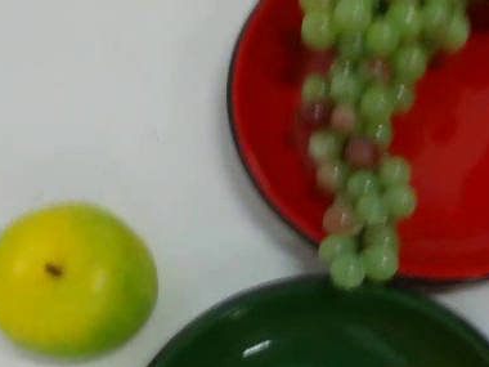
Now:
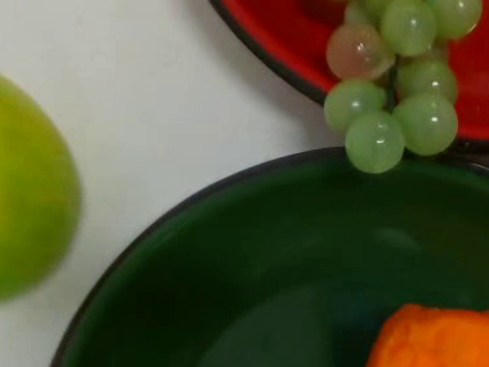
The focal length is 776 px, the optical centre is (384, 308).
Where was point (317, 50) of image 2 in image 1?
[315, 216]
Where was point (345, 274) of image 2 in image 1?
[322, 355]
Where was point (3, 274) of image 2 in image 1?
[109, 335]
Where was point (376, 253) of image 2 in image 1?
[343, 342]
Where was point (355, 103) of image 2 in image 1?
[337, 248]
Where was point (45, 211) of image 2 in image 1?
[140, 298]
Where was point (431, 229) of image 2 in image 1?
[380, 329]
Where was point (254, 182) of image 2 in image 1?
[270, 291]
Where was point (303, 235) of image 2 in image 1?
[297, 327]
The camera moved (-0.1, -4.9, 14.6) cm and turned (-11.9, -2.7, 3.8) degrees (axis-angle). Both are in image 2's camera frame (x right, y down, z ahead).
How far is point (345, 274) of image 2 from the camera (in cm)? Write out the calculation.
Same point in image 1: (322, 355)
Lens distortion: small
Without the rotation = (322, 355) rotated by (11.9, 2.7, -3.8) degrees = (356, 196)
Disparity in y = 196 − 274 = -78 px
Pixels from centre = 196 − 308 = -112 px
Depth = (focal length × move down − pixels from centre × move ahead) ÷ disparity = (776 × (-4.9) − (-112) × 14.6) ÷ (-78) = (-3802.4 − (-1635.2)) ÷ (-78) = -2167.2 ÷ (-78) = 27.8 cm
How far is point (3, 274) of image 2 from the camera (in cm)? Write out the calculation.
Same point in image 1: (109, 335)
Lens distortion: small
Without the rotation = (109, 335) rotated by (11.9, 2.7, -3.8) degrees = (144, 190)
Disparity in x = 144 − 3 = 141 px
Pixels from centre = 144 − 384 = -240 px
Depth = (focal length × move right − pixels from centre × move ahead) ÷ disparity = (776 × (-0.1) − (-240) × 14.6) ÷ 141 = (-77.6 − (-3504)) ÷ 141 = 3426.4 ÷ 141 = 24.3 cm
